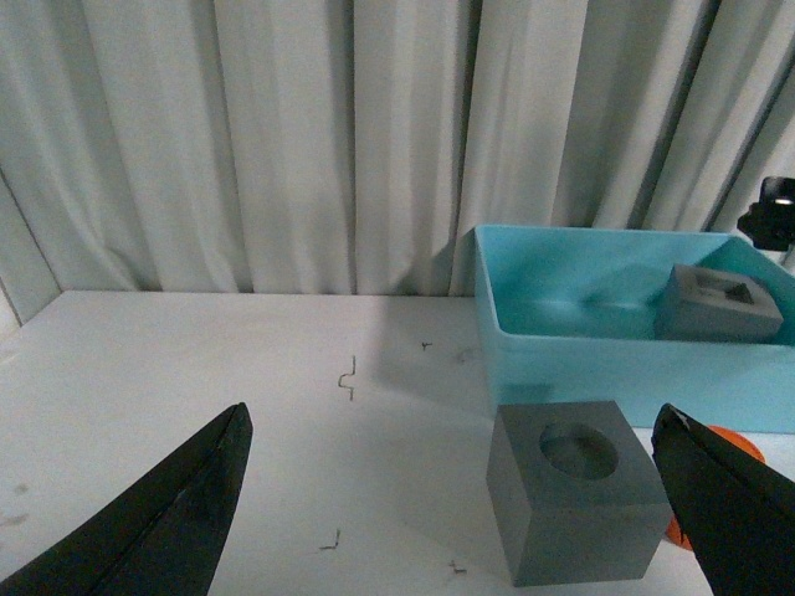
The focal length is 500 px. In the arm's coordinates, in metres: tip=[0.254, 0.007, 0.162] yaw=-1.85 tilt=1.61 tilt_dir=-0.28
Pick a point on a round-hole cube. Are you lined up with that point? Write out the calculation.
Round-hole cube: at (572, 507)
Going straight down, the gripper lands: below the picture
Error right in the picture ≈ 0.100 m
Error up in the picture ≈ 0.120 m
Picture right, in the arm's axes = (cos(yaw), sin(yaw)) = (cos(-1.85), sin(-1.85)) = (-0.276, -0.961)
Picture up, in the arm's axes = (-sin(yaw), cos(yaw)) = (0.961, -0.276)
Move = error right × picture right + error up × picture up = 0.100 × (-0.276, -0.961) + 0.120 × (0.961, -0.276) = (0.088, -0.129) m
New position = tip + move = (0.254, 0.007) + (0.088, -0.129) = (0.342, -0.122) m
Length of the move = √(0.088² + (-0.129)²) = 0.156 m
Lined up (within 0.02 m)? 0.156 ≥ 0.02, so no
